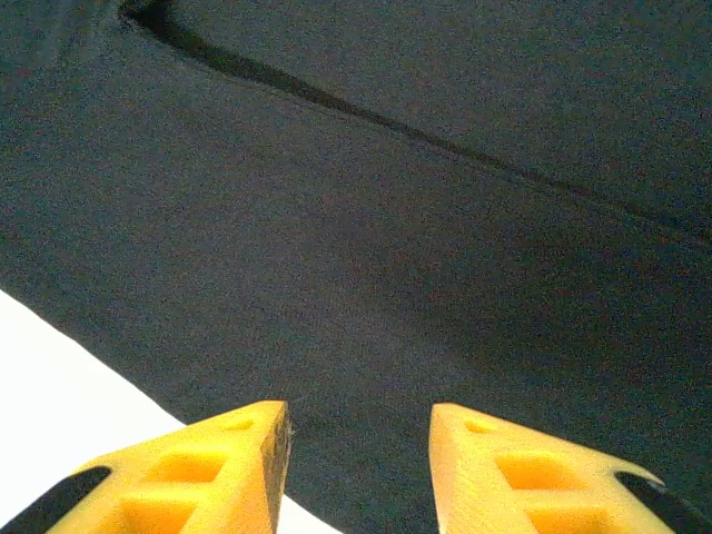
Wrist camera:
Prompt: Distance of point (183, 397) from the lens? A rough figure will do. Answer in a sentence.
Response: I'd estimate 7 inches.

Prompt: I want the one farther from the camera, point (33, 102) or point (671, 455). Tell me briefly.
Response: Point (33, 102), by depth.

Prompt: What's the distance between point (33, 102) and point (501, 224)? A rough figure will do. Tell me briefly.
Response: Close to 9 inches.

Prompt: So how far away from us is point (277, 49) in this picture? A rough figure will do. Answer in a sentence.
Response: I'd estimate 7 inches.

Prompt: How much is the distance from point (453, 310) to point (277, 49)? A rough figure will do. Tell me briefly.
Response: About 5 inches.

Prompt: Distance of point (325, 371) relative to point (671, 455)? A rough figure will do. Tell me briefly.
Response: approx 5 inches

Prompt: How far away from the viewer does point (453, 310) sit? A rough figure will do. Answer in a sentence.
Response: I'd say 6 inches.

